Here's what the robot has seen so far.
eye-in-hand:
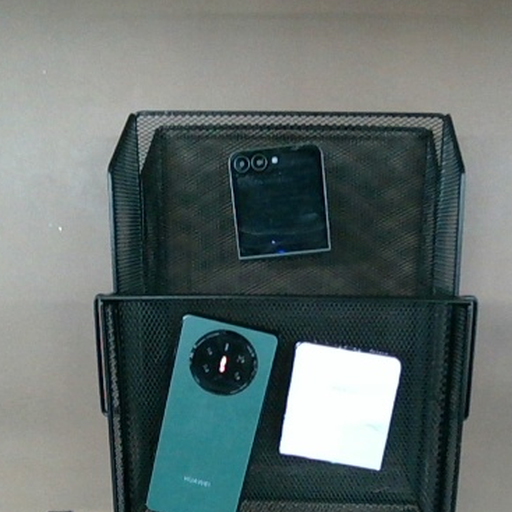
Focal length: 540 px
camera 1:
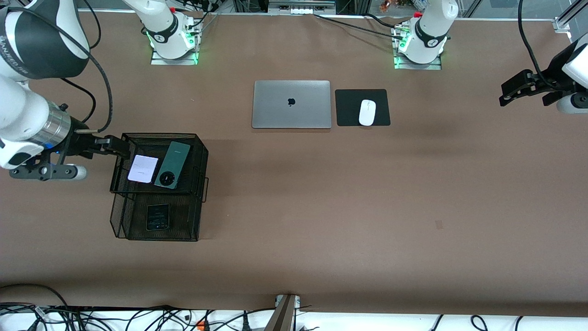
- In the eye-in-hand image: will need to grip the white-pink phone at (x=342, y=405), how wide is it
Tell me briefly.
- Somewhere near 7.4 cm.
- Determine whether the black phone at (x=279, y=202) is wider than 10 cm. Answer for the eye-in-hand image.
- Nope.
